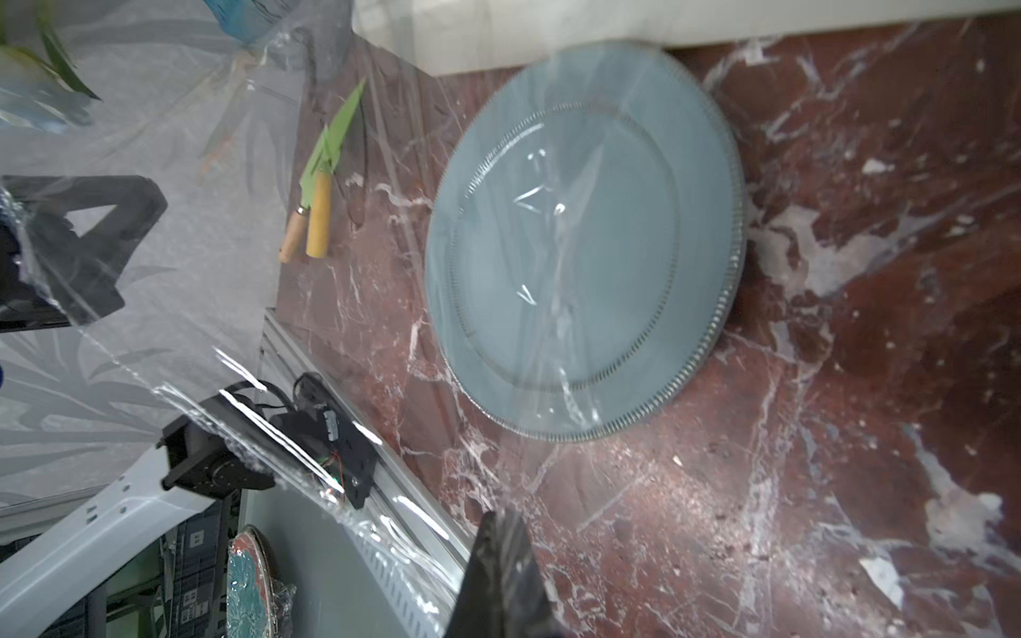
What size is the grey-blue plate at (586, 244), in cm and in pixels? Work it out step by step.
Physical size ≈ 21.7 cm
Edge pixels: (585, 46), (585, 439)
Apparent size = 439 − 46 = 393 px
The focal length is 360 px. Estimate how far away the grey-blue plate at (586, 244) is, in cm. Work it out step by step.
Distance = focal length × physical size / apparent size = 360 × 21.7 / 393 = 19.9 cm
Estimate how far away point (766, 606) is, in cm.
16.3
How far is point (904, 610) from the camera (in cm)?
13.5
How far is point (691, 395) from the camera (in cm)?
18.5
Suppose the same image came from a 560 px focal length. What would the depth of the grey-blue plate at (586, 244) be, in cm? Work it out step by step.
Distance = focal length × physical size / apparent size = 560 × 21.7 / 393 = 30.9 cm
